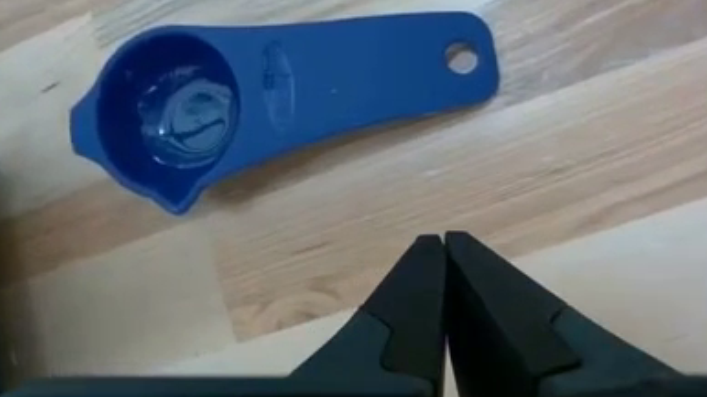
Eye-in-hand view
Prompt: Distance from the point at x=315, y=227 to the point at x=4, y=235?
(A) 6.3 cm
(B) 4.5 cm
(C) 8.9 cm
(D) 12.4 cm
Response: (D) 12.4 cm

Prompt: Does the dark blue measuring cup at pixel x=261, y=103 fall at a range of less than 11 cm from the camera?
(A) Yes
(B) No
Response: (B) No

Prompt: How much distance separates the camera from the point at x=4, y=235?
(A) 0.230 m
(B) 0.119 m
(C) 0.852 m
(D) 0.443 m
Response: (A) 0.230 m

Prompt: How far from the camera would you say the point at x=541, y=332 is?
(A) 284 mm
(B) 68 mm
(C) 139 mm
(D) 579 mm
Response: (B) 68 mm

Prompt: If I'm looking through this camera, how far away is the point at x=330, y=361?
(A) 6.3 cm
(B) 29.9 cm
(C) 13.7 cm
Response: (A) 6.3 cm

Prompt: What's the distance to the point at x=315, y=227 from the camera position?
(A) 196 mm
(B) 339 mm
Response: (A) 196 mm

